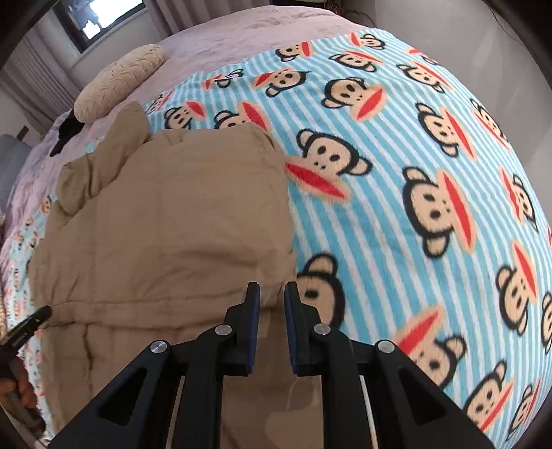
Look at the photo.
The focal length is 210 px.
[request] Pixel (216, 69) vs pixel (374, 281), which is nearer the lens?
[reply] Pixel (374, 281)
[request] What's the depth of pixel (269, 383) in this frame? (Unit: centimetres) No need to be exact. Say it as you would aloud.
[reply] Twelve centimetres
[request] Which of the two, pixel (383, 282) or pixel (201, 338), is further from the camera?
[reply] Pixel (383, 282)
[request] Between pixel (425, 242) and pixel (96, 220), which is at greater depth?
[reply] Pixel (96, 220)
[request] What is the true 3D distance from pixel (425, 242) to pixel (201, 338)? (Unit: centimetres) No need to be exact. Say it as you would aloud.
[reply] Seventeen centimetres
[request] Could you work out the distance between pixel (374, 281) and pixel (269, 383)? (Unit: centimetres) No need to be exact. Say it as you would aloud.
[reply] Eleven centimetres
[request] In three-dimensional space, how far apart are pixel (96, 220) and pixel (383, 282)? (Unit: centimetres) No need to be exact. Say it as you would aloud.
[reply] Thirty centimetres
